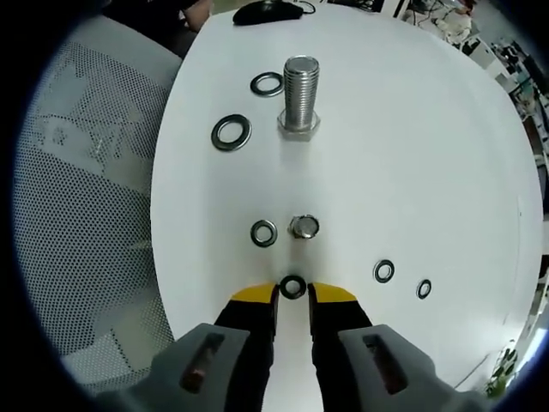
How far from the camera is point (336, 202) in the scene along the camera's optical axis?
131mm

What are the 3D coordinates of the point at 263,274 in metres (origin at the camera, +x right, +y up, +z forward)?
(-0.016, -0.051, 0.126)

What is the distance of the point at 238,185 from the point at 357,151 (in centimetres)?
9.9

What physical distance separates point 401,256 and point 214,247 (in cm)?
15.2

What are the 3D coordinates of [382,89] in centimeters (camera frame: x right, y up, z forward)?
(10.4, 12.4, 14.6)

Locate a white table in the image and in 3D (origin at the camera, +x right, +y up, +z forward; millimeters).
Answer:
[412, 154], at (119, 46, 135)

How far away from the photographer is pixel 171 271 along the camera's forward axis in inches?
5.03

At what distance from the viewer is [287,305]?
12.2 centimetres

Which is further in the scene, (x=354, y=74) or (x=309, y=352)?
(x=354, y=74)

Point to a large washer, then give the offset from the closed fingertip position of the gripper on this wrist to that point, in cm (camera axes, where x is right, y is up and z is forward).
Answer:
(232,133), offset (-5.7, 11.6, 1.4)

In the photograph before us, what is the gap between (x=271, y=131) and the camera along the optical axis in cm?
14.1

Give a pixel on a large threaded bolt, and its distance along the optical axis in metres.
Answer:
(299, 93), 0.090 metres

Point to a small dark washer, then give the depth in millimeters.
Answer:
(292, 287), 123 millimeters

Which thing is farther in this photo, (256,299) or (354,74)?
(354,74)

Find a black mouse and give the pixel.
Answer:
(266, 11)

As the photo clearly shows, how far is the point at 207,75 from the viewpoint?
0.512 feet

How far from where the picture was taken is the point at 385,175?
133 mm

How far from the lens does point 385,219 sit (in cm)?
12.8

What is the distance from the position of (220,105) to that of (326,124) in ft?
0.33

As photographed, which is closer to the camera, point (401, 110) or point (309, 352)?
point (309, 352)

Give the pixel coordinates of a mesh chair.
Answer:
(78, 196)

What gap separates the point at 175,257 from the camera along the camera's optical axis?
129mm

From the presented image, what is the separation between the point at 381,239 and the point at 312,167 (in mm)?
78
